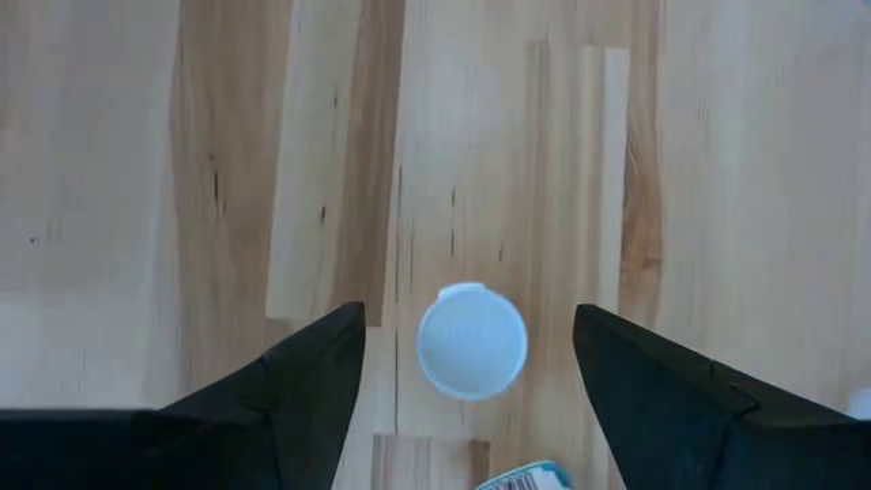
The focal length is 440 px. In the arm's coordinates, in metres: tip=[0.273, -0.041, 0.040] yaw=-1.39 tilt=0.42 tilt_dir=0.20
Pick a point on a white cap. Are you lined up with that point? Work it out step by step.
White cap: pixel (472, 345)
Where the gripper would land: (479, 325)
Offset right in the image ≈ -0.002 m
Offset up in the image ≈ -0.004 m
Image right, in the arm's axes = (cos(yaw), sin(yaw)) = (cos(-1.39), sin(-1.39)) = (0.180, -0.984)
Image up, in the arm's axes = (-sin(yaw), cos(yaw)) = (0.984, 0.180)
Move = offset right · image right + offset up · image up = -0.002 · (0.180, -0.984) + (-0.004) · (0.984, 0.180) = (-0.004, 0.001) m
New position = tip + move = (0.273, -0.041) + (-0.004, 0.001) = (0.269, -0.040) m
Length of the move = √((-0.004)² + 0.001²) = 0.004 m
Lined up (within 0.02 m)? 0.004 < 0.02, so yes
